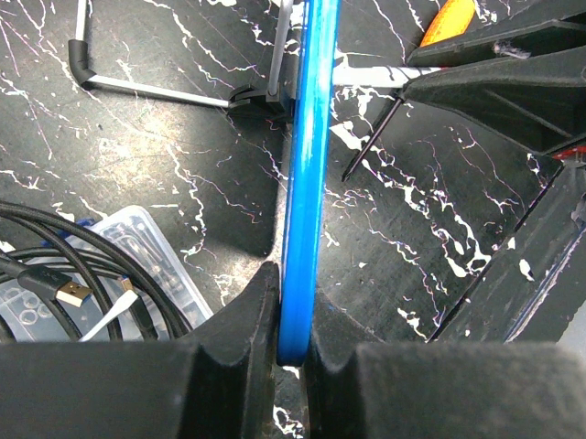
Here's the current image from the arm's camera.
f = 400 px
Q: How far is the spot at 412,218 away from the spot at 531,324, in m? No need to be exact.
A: about 0.18 m
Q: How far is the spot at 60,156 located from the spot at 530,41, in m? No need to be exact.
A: about 0.26 m
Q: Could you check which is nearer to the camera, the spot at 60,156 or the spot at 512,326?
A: the spot at 60,156
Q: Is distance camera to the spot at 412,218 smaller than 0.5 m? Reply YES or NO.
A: YES
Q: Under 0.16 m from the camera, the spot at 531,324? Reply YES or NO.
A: NO
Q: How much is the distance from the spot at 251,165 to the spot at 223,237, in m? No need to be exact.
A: about 0.06 m
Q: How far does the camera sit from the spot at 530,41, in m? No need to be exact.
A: about 0.17 m
